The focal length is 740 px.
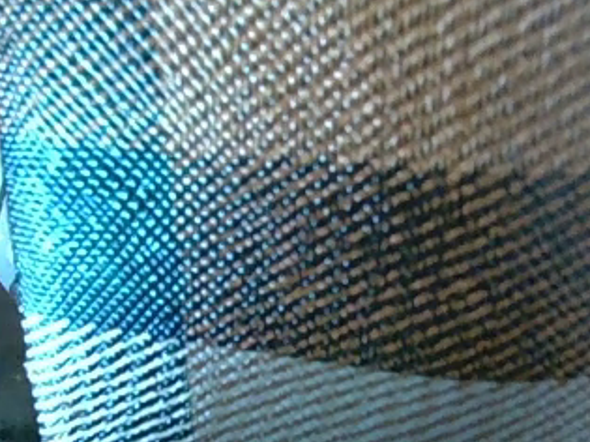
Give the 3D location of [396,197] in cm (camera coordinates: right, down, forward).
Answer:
(0.7, -0.2, 5.3)

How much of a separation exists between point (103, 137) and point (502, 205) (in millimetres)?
30

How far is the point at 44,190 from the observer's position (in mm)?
61

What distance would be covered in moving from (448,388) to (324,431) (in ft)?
0.036

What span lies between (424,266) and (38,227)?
3.2 cm

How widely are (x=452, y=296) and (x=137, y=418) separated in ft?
0.097

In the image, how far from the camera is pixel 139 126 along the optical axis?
0.056 meters

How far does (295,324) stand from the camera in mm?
57

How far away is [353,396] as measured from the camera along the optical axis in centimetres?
5.8

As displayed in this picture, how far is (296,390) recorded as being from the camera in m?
0.059

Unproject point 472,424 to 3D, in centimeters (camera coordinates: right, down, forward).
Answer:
(1.4, 1.6, 5.8)

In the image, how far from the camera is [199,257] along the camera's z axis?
0.057 m

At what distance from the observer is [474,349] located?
0.056 metres

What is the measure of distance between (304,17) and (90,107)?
1.8cm

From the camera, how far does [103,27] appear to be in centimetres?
5.4

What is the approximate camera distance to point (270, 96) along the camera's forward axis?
0.052 metres

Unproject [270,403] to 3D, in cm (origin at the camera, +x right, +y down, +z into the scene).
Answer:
(-0.2, 1.5, 6.0)
